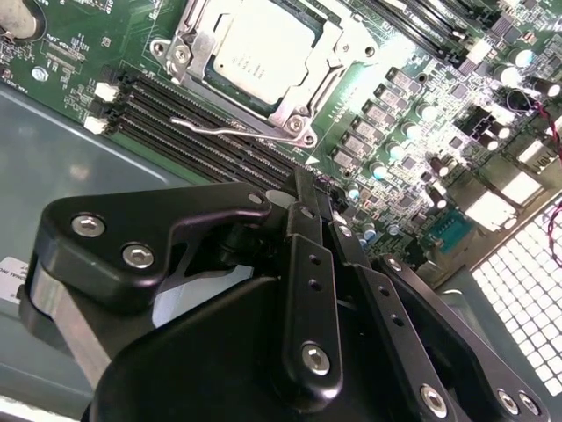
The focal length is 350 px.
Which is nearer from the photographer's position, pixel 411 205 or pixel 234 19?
pixel 234 19

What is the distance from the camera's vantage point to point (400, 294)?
0.360 feet

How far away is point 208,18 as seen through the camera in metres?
0.167

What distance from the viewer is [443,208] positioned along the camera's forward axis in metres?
0.222

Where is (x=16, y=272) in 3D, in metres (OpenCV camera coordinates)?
(-0.092, 0.022, 0.120)

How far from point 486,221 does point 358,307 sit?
0.138 metres

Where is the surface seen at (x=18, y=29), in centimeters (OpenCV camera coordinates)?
(-13.2, -9.1, 17.4)

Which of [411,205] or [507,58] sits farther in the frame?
[411,205]

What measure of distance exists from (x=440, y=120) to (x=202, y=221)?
0.525ft

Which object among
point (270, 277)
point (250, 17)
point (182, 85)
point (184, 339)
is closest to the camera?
point (184, 339)

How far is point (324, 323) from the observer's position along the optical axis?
73 mm

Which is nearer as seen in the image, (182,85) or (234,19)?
(234,19)

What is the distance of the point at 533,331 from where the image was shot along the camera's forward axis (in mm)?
155

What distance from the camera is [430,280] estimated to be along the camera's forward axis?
219mm

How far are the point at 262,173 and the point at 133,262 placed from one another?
14.9cm

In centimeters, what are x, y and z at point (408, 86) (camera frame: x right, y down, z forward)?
(6.7, -6.4, 18.0)

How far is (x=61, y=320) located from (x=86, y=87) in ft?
0.546

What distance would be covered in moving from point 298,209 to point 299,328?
59 mm

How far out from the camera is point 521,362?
154 millimetres

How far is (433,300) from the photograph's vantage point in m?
0.108

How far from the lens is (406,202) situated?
220mm

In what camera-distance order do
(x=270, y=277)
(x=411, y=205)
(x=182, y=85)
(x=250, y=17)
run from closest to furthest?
(x=270, y=277), (x=250, y=17), (x=182, y=85), (x=411, y=205)

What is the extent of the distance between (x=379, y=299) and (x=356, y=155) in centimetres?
12.9
